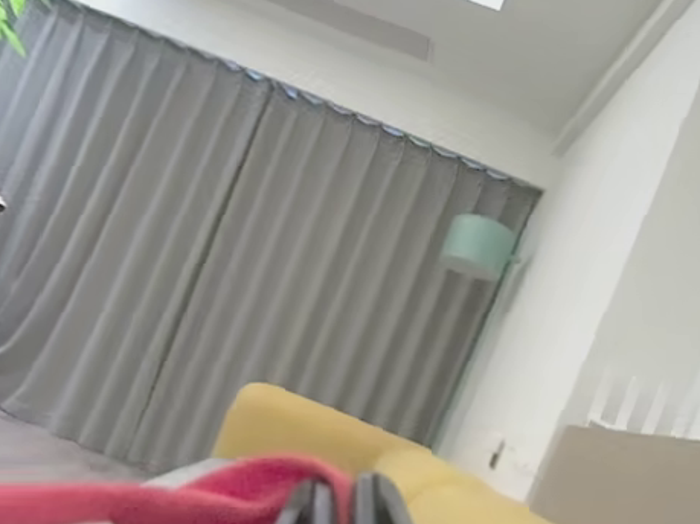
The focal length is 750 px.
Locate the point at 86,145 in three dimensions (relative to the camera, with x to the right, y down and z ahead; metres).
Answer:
(-1.323, -0.569, 3.975)

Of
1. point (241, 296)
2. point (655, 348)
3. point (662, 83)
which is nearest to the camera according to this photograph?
point (655, 348)

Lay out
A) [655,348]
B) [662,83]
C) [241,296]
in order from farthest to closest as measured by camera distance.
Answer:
[241,296] → [662,83] → [655,348]

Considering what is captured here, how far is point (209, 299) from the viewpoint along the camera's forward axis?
12.573 ft

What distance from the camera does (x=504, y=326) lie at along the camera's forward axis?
10.475 ft

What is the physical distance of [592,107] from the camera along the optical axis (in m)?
3.370

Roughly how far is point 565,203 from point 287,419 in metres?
1.398

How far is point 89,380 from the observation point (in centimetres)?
375.7

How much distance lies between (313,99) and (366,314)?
1.081 meters

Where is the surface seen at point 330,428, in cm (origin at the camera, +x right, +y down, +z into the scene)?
(-7.4, 62.8, 281.0)

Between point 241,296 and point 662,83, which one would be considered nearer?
point 662,83

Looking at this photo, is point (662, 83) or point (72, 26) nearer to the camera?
point (662, 83)

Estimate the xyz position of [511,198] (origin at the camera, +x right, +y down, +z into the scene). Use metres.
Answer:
(0.802, -0.298, 3.924)

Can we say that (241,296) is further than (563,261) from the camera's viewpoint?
Yes

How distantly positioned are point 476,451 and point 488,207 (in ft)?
5.240

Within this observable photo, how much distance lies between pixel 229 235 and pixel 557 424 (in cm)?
240.5

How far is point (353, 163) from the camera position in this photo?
3956 millimetres

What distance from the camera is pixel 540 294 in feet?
9.110

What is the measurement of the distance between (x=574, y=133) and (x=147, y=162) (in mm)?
2052

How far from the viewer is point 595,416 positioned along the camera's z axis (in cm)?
177.8

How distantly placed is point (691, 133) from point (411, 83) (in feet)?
7.069

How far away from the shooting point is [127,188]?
3931 mm

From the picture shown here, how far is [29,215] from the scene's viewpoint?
12.853 feet
